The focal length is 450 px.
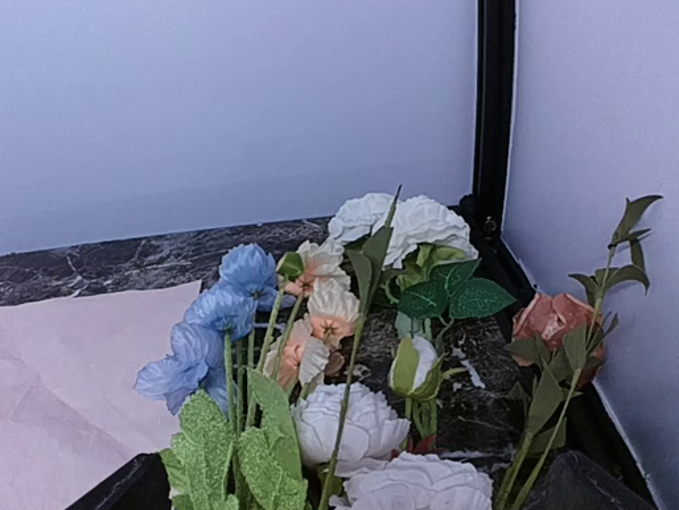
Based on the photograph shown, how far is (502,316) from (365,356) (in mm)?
104

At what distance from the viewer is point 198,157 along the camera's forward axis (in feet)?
1.53

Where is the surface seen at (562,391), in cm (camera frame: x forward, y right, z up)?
(19.3, 10.7, -6.6)

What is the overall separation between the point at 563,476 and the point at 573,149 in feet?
1.01

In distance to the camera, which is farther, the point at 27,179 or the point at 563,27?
the point at 27,179

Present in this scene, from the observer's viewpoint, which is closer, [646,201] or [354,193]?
[646,201]

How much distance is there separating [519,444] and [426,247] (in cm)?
14.5

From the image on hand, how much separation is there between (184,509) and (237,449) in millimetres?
38

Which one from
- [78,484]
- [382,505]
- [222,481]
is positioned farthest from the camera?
[78,484]

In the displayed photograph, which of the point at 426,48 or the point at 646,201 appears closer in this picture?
the point at 646,201

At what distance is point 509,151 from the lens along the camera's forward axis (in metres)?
0.45

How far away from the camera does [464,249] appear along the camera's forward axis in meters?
0.30

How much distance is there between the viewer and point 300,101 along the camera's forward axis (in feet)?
1.45

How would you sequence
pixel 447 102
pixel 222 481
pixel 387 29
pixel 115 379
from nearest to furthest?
pixel 222 481, pixel 115 379, pixel 387 29, pixel 447 102

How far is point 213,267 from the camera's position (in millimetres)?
400

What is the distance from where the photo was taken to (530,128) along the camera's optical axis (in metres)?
0.40

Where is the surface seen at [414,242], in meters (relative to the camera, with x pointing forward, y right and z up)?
(0.309, 0.051, 0.009)

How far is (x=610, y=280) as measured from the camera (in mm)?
244

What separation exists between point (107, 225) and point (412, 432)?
43.5cm

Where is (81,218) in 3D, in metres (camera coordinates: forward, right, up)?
(0.487, -0.313, 0.044)

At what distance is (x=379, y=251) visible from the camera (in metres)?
0.31

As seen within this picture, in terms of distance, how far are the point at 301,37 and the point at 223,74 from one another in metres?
0.09

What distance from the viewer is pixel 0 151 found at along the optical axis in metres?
0.43
